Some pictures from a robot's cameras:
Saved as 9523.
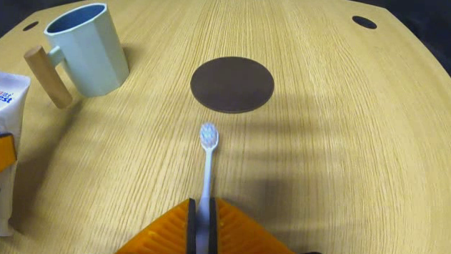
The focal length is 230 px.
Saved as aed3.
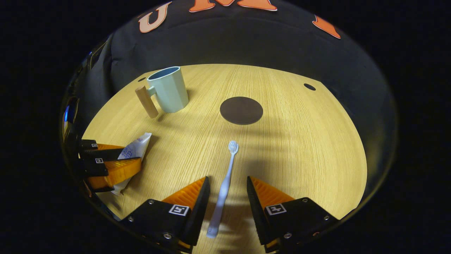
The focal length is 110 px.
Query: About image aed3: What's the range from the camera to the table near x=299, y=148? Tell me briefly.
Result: 169 millimetres or so.
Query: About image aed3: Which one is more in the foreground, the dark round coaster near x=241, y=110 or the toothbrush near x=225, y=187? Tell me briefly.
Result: The closer one is the toothbrush.
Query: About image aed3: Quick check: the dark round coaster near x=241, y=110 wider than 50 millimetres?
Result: Yes.
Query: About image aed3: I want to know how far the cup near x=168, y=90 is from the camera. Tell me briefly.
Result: It's 189 millimetres away.
